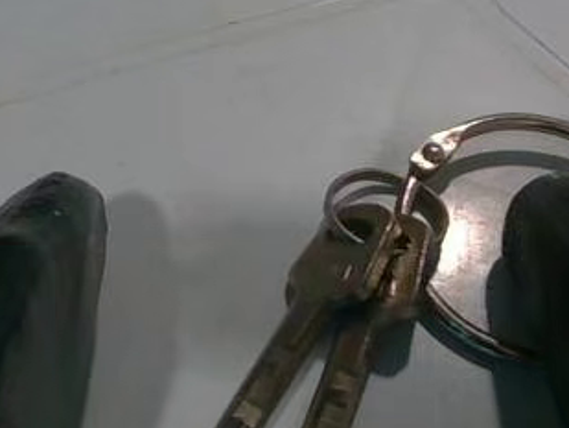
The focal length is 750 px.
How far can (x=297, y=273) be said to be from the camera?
105 mm

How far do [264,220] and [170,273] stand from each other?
0.016m

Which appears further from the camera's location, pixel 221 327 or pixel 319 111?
pixel 319 111

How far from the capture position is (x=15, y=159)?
12.3 cm

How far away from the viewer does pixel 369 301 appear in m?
0.103

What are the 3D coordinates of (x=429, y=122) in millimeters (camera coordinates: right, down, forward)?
(24, -15, 124)

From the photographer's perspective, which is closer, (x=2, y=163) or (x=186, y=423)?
(x=186, y=423)

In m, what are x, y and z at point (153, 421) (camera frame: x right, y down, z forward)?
(-0.017, 0.026, 0.096)

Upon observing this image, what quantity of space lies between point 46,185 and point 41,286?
1.26 inches

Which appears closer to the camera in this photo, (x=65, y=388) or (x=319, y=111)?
(x=65, y=388)

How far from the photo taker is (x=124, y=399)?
0.098m

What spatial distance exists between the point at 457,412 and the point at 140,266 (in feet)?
0.158

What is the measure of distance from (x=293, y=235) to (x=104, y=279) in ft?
0.094

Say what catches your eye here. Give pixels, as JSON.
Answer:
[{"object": "wire ring", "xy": [533, 146]}]

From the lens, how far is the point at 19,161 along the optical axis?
122 millimetres

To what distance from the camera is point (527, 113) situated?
0.411 ft

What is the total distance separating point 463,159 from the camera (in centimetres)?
12.2

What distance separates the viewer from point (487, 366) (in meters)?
0.102
